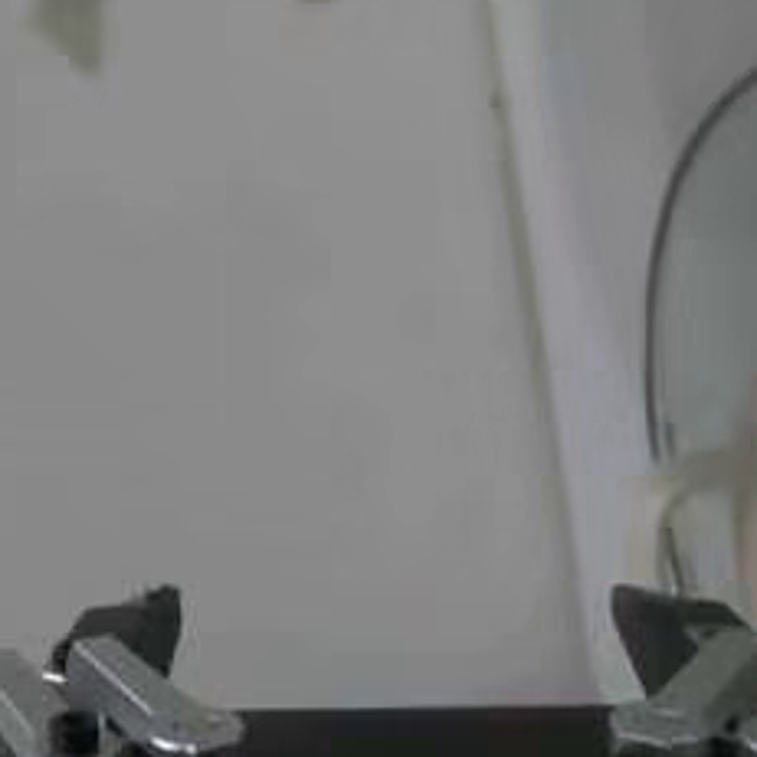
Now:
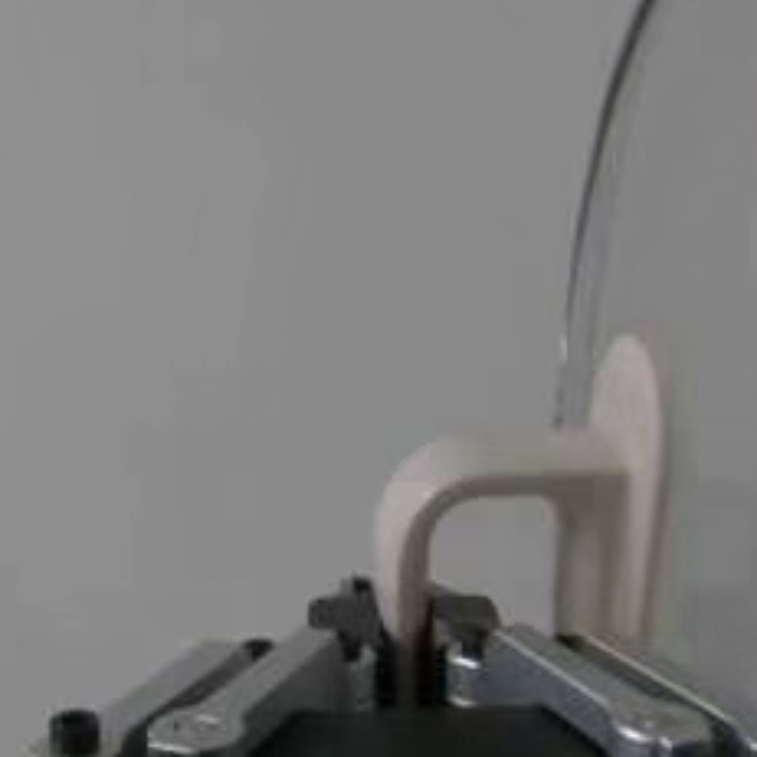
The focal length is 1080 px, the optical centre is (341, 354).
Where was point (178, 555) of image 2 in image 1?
out of view
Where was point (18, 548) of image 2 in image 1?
out of view
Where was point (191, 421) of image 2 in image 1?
out of view
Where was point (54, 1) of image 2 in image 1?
out of view
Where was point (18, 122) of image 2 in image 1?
out of view
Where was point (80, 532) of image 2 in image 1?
out of view
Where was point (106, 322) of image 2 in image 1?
out of view
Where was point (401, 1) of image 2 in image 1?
out of view
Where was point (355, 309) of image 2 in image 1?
out of view
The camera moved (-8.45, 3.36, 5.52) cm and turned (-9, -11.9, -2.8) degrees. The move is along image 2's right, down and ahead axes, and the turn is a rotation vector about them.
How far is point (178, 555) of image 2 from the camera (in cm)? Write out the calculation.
In image 1: out of view, so can't triangulate
Depth ≈ 62.4 cm
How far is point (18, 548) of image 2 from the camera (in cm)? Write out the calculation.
In image 1: out of view, so can't triangulate
Depth ≈ 63.3 cm
